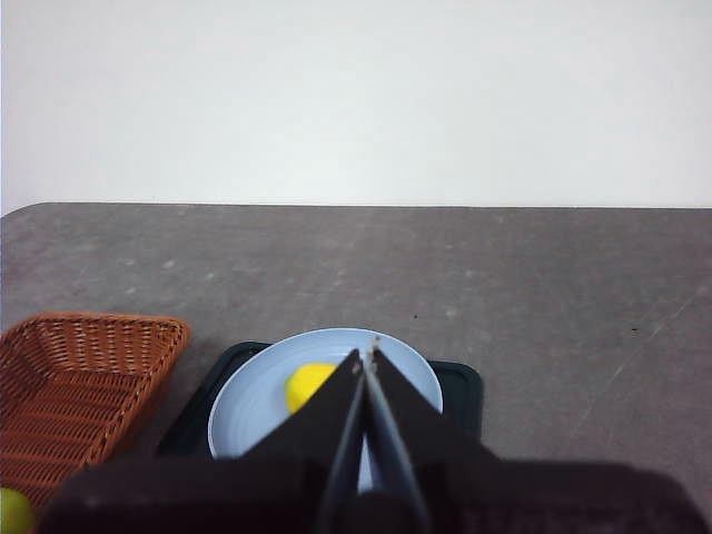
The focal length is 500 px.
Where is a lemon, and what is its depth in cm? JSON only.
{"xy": [307, 378], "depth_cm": 41.8}
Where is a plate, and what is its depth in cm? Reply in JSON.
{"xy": [248, 411], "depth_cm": 45.5}
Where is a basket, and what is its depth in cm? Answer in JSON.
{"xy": [82, 375], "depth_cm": 52.0}
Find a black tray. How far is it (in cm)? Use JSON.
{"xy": [461, 383], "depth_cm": 47.5}
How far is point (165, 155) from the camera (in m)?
0.871
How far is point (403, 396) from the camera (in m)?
0.101
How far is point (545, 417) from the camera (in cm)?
43.8
